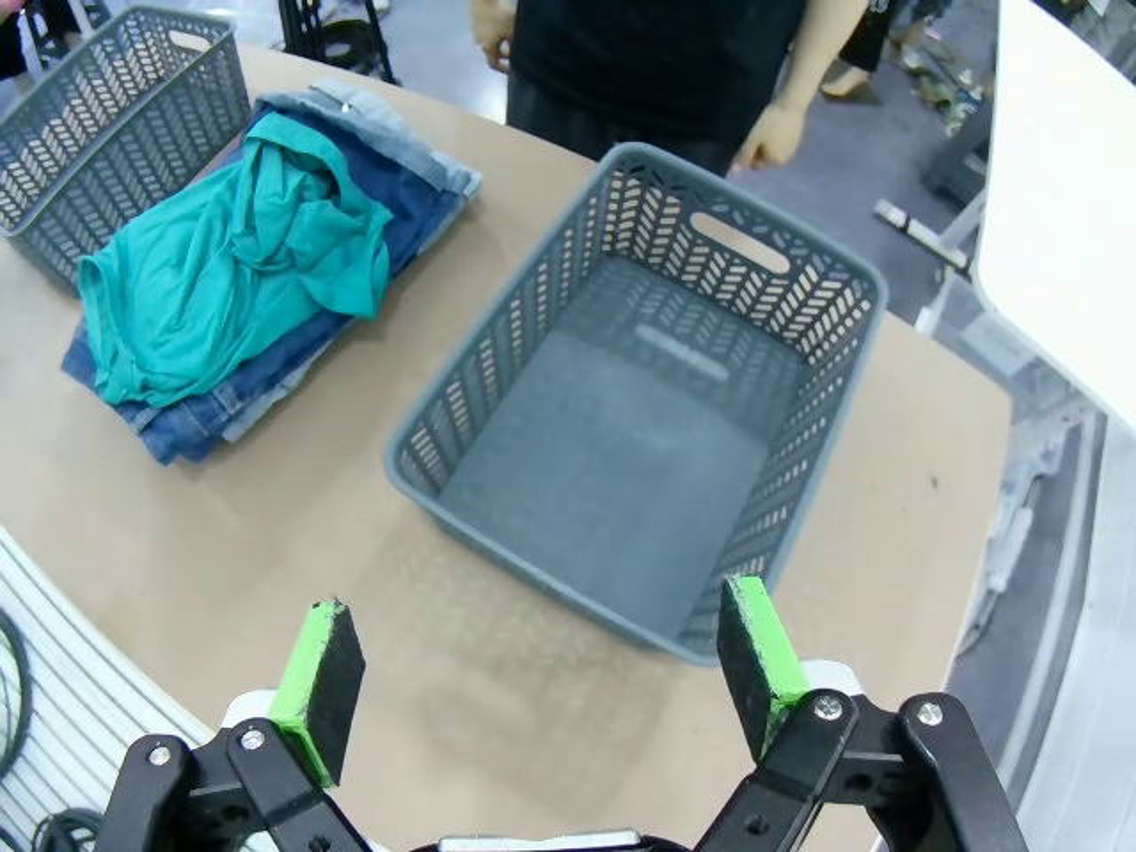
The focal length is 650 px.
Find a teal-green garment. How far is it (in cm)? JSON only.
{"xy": [222, 267], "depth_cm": 41.1}
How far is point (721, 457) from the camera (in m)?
0.491
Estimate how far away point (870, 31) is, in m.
1.790
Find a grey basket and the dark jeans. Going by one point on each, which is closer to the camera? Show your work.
Grey basket: at (625, 435), depth ≈ 49.0 cm
Dark jeans: at (535, 110), depth ≈ 76.1 cm
Depths: 49.0 < 76.1
Closer to the camera: grey basket
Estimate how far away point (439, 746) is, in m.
0.405
